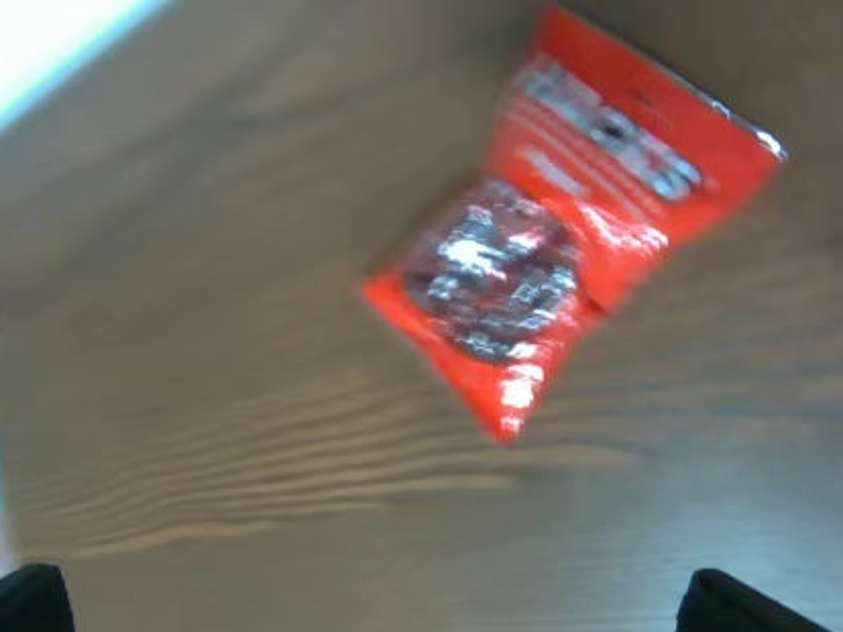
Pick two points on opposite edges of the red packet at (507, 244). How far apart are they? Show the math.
Real span ≈ 15.4 cm
Endpoints: (414, 339), (675, 75)
Apparent span = √((675 - 414)² + (339 - 75)²) = 371 px
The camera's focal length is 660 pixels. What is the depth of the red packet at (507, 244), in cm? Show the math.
Distance = focal length × real span / apparent span = 660 × 15.4 / 371 = 27.4 cm
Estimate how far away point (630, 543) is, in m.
0.301
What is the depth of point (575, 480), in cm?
31.1
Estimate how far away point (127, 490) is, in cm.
46.3
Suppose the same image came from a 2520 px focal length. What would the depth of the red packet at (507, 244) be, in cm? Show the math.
Distance = focal length × real span / apparent span = 2520 × 15.4 / 371 = 104.6 cm
